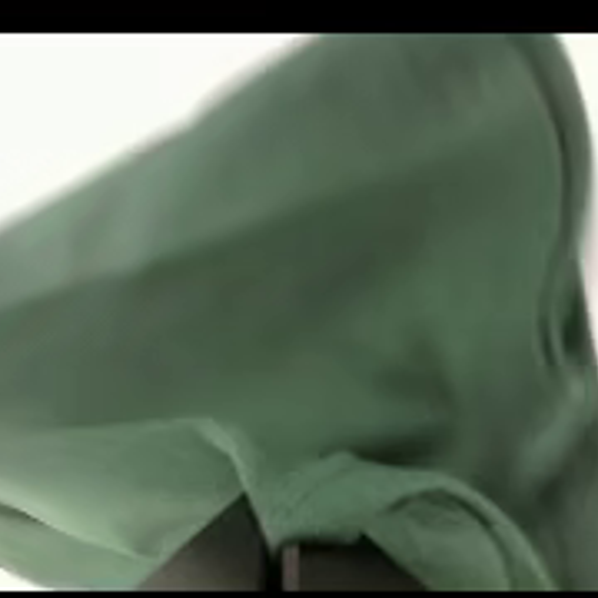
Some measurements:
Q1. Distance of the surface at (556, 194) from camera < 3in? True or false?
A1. false

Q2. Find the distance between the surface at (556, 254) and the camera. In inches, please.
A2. 7.4in

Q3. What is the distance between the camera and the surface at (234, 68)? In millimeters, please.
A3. 224mm

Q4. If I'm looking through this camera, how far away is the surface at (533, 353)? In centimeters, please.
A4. 19.3cm

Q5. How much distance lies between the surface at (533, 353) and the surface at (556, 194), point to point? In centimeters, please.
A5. 3.9cm

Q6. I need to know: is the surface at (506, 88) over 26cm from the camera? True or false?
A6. false

